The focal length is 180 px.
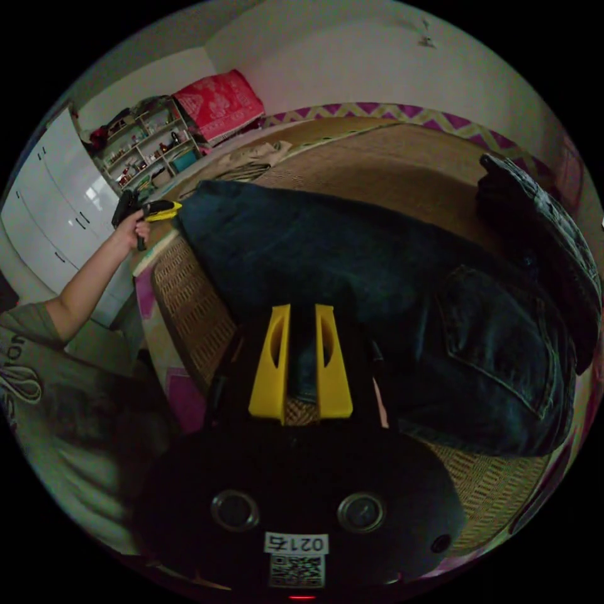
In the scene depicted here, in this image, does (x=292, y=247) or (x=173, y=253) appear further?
(x=173, y=253)

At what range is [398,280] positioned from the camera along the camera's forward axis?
0.858 ft

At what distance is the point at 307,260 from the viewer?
326mm

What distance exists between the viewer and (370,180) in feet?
1.438

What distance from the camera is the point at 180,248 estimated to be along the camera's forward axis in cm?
53.3

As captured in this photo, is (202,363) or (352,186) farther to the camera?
(352,186)

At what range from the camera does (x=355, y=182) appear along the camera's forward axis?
0.447 meters

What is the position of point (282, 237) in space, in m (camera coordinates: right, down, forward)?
(-0.042, -0.154, 0.371)

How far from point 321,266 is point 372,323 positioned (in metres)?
0.135

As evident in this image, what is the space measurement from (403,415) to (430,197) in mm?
535

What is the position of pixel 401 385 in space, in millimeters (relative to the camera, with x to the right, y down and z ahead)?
(131, 103, 198)

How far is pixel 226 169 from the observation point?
0.633 meters

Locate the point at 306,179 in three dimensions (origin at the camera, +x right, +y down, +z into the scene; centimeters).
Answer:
(1.5, -43.6, 51.2)

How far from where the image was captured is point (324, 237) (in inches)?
13.51

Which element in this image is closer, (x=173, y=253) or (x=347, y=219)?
(x=347, y=219)

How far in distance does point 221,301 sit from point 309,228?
254 mm

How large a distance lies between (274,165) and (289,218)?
1.590 ft

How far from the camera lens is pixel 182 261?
0.496 metres

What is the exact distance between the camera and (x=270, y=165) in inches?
23.65

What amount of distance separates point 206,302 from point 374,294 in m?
0.361

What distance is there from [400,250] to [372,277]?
8.8 centimetres
